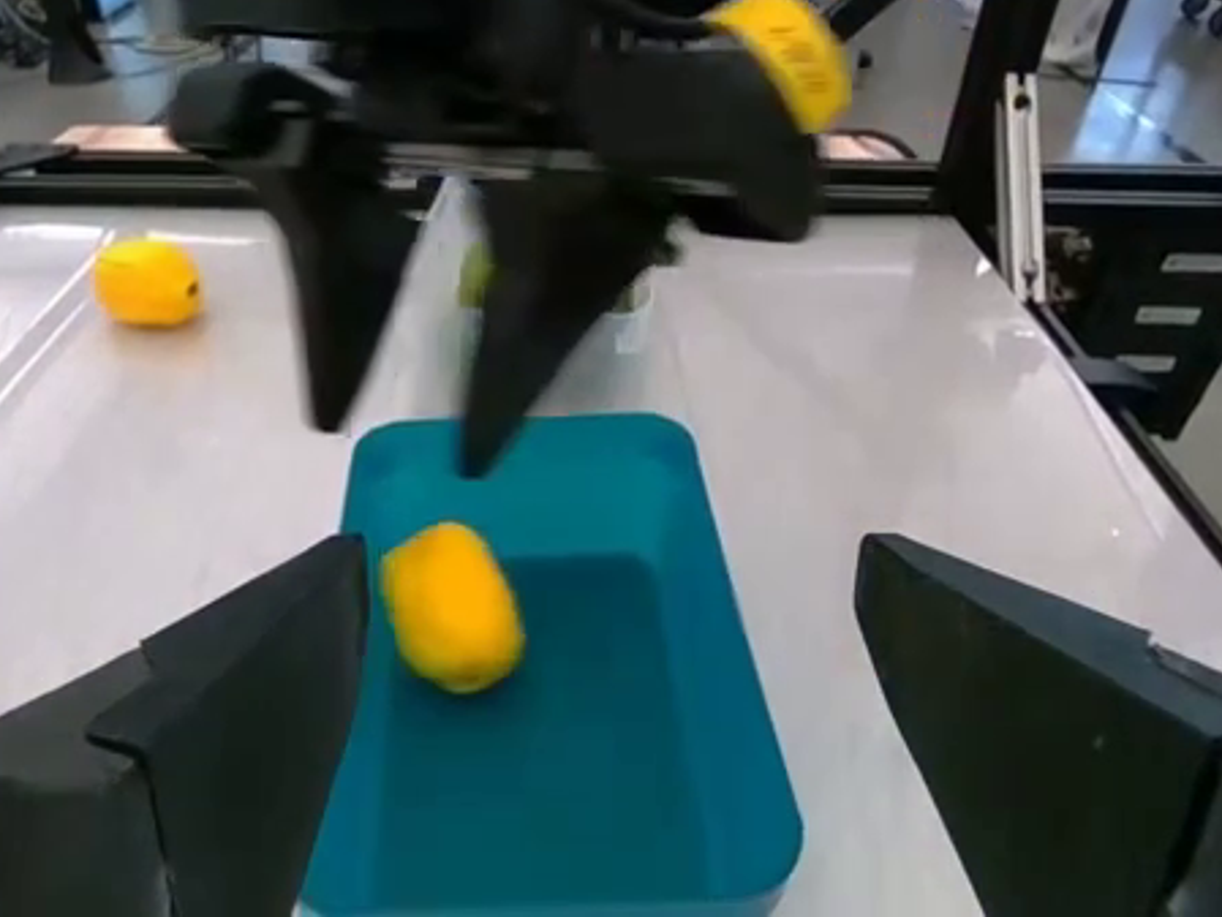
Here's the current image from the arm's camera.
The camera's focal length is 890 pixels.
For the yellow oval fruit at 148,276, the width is 5.9 centimetres.
